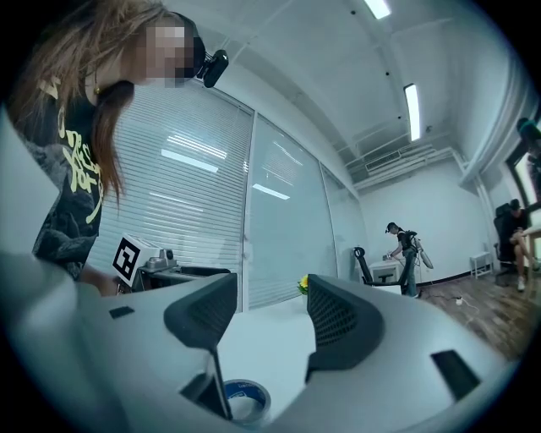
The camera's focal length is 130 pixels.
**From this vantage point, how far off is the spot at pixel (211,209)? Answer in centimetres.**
It's roughly 60.0 centimetres from the lens.

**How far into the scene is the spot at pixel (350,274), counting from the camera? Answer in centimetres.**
I'd estimate 153.3 centimetres.

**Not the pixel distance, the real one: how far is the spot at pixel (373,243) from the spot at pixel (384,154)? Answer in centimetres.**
I'd say 229.2 centimetres.

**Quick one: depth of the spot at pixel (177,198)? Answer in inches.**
I'd estimate 19.8 inches.

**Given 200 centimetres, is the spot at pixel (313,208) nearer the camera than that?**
Yes

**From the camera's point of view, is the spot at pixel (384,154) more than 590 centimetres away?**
No

